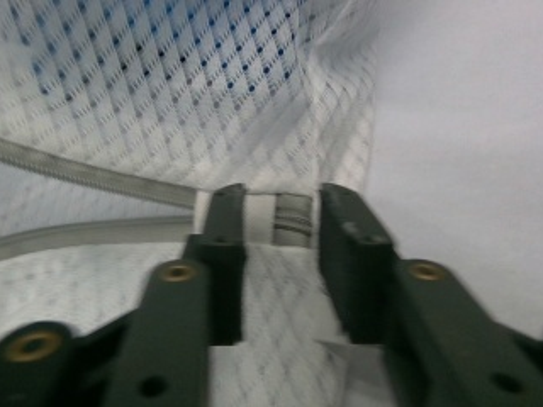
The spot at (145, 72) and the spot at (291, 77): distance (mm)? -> Roughly 57 millimetres.
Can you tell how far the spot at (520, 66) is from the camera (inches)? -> Roughly 5.5 inches.
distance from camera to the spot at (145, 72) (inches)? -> Roughly 5.6 inches.
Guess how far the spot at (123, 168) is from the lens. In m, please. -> Roughly 0.143 metres.
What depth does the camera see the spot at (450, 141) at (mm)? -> Roughly 127 millimetres.
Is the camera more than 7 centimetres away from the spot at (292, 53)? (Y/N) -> Y.
